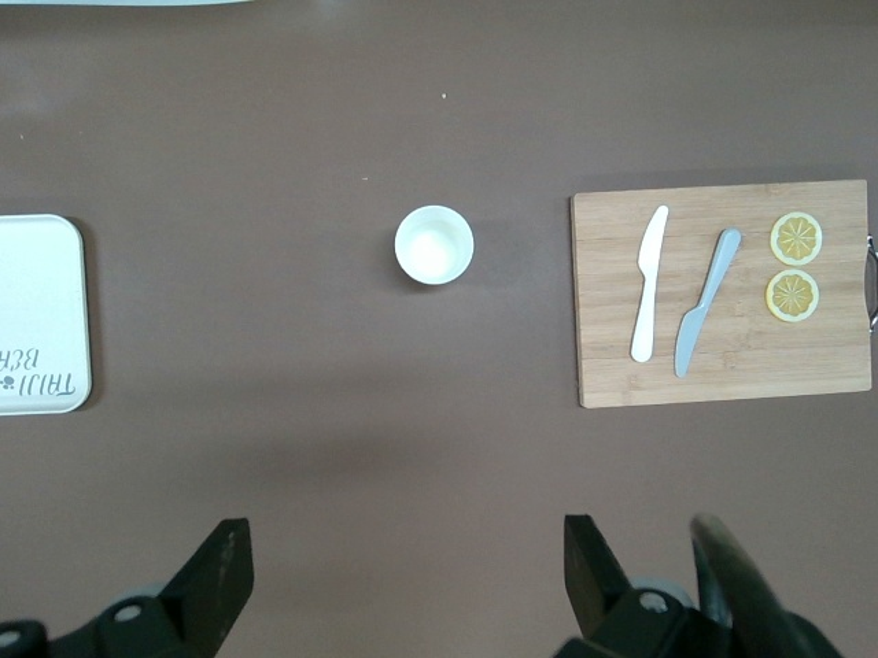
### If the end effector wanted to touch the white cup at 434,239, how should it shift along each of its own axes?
6 millimeters to the right, 110 millimeters up and 424 millimeters forward

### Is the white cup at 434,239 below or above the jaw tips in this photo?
Above

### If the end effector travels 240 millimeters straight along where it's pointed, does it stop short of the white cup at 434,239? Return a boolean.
True

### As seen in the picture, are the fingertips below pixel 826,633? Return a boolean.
False

